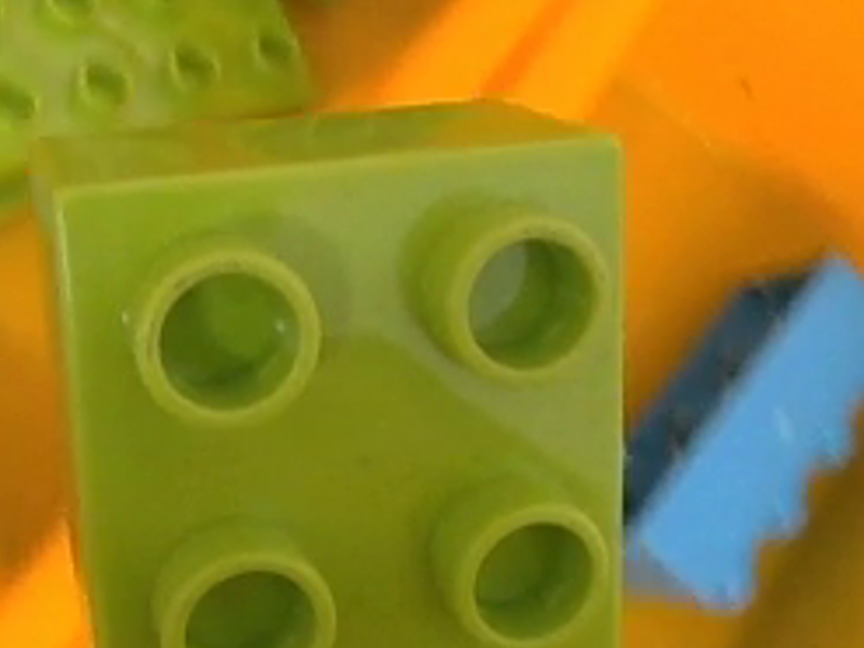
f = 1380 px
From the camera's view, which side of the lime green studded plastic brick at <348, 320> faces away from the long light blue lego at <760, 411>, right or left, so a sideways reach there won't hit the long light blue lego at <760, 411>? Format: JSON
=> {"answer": "left"}
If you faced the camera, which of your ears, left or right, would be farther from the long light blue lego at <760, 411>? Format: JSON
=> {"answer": "right"}
